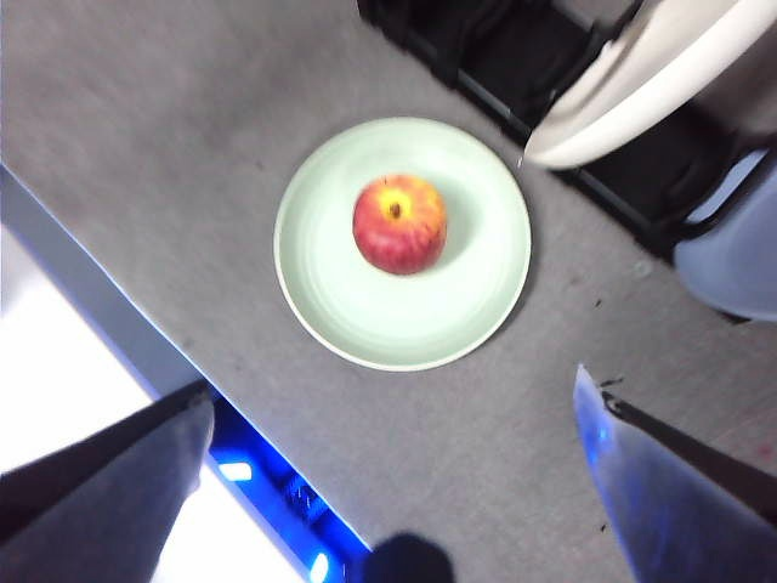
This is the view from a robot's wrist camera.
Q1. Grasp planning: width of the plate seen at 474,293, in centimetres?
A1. 19.9 cm

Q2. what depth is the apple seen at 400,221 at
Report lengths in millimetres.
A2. 381 mm

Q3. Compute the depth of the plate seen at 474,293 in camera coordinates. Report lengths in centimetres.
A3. 43.3 cm

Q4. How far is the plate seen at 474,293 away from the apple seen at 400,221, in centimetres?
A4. 9.3 cm

